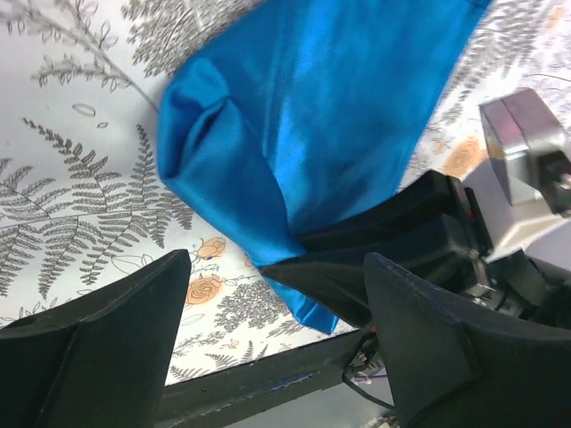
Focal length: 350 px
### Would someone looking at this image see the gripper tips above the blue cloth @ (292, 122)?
No.

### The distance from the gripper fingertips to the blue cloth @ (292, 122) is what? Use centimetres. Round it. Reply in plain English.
9 centimeters from the fingertips.

